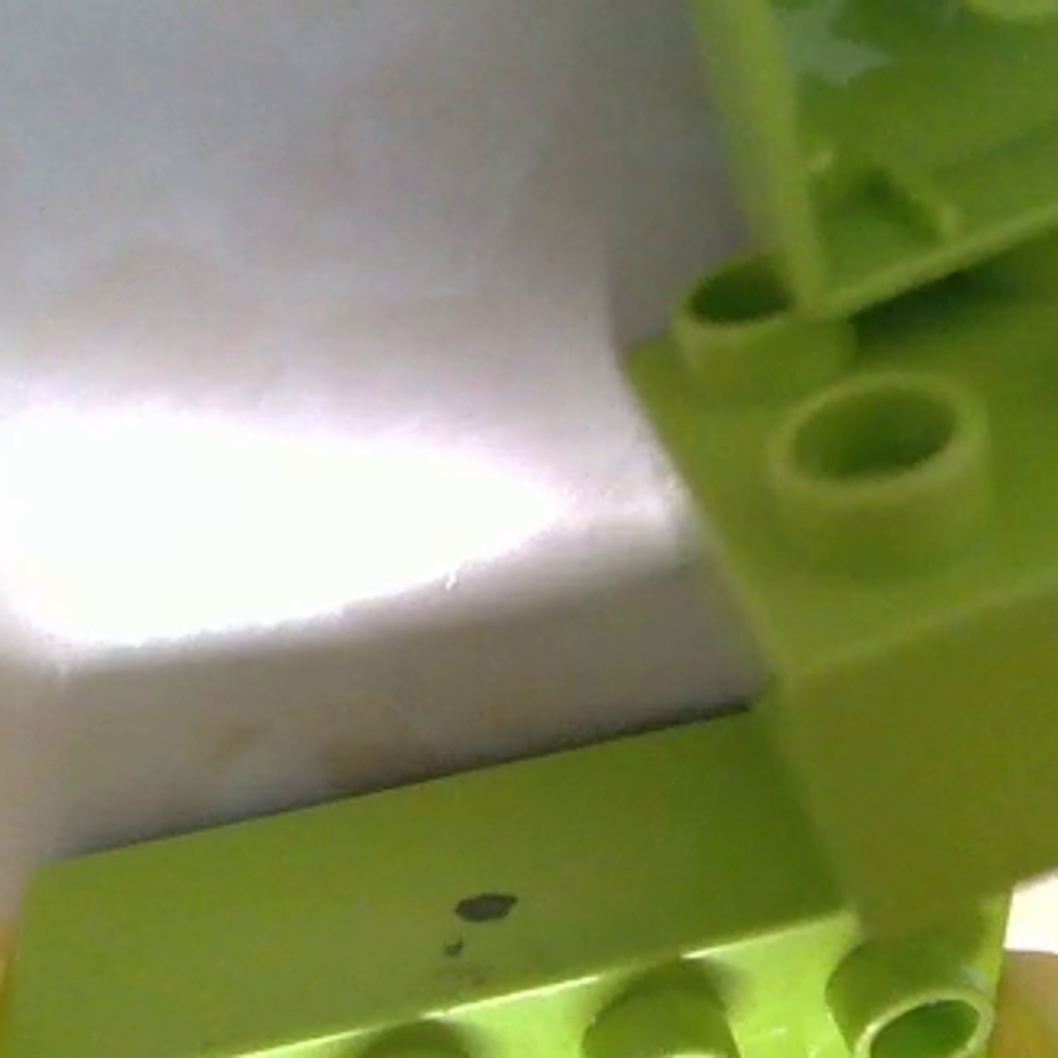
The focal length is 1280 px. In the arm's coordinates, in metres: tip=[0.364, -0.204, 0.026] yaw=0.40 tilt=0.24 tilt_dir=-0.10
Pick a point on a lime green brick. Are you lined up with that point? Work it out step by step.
Lime green brick: at (477, 1020)
Spot straight below the gripper: (526, 1006)
Gap right in the picture ~ -0.006 m
Gap up in the picture ~ 0.014 m
Picture right, in the arm's axes = (cos(yaw), sin(yaw)) = (cos(0.40), sin(0.40)) = (0.921, 0.389)
Picture up, in the arm's axes = (-sin(yaw), cos(yaw)) = (-0.389, 0.921)
Move = gap right * picture right + gap up * picture up = -0.006 * (0.921, 0.389) + 0.014 * (-0.389, 0.921) = (-0.011, 0.011) m
New position = tip + move = (0.364, -0.204) + (-0.011, 0.011) = (0.353, -0.193) m
Distance to move = sqrt((-0.011)**2 + 0.011**2) = 0.016 m
Lined up (within 0.02 m)? 0.016 < 0.02, so yes
